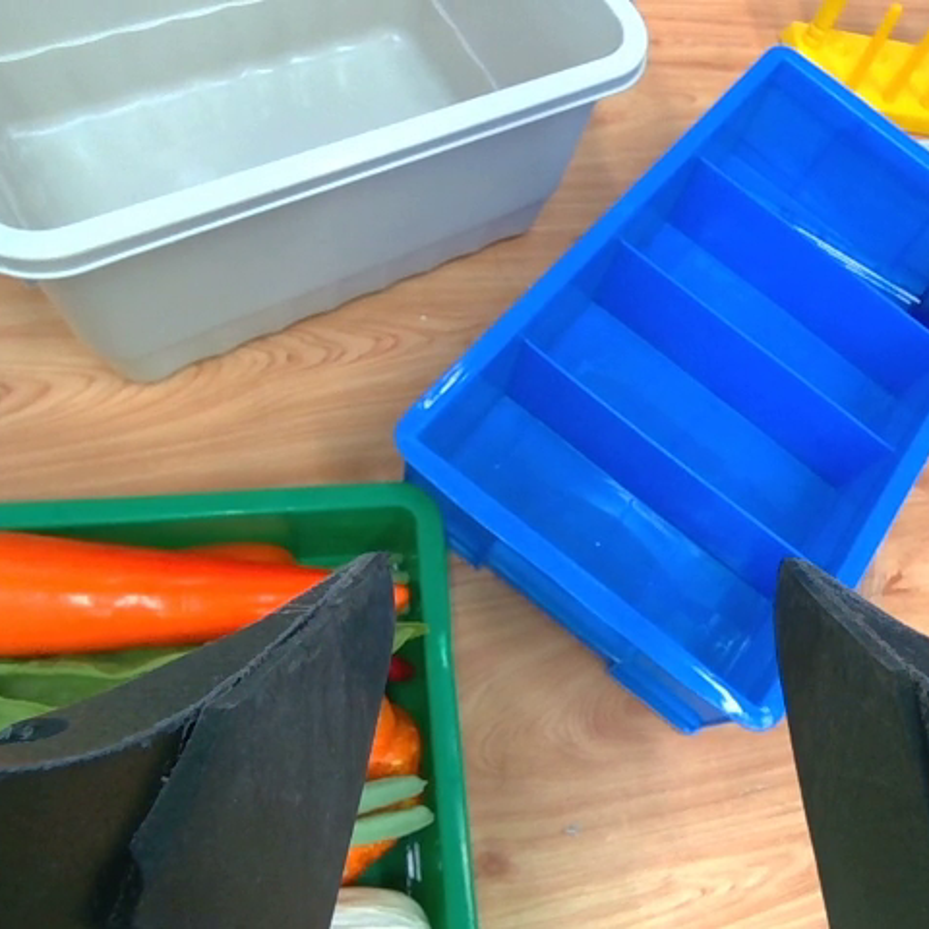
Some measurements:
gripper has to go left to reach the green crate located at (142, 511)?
yep
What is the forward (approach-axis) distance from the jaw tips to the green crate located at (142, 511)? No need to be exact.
11 cm
